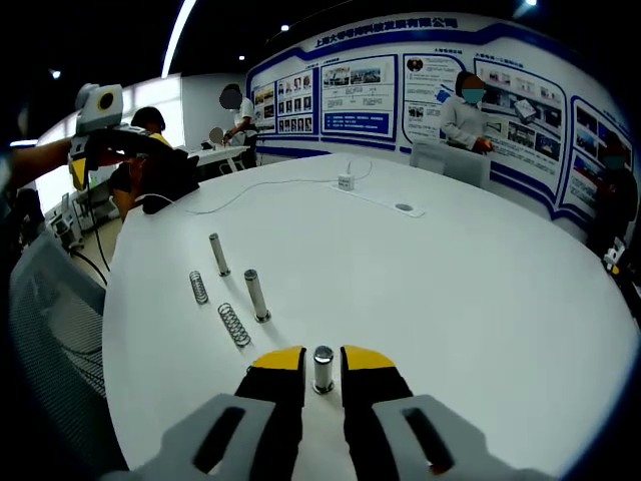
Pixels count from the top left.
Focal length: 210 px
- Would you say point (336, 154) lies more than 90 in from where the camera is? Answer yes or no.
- no
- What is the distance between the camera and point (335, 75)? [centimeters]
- It's roughly 206.2 cm from the lens.
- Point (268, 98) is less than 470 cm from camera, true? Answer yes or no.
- yes
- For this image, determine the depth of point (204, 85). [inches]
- Somewhere near 115.3 in.
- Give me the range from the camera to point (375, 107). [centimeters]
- I'd estimate 195.4 cm.
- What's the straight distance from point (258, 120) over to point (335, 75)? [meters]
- Straight line: 2.233 m.
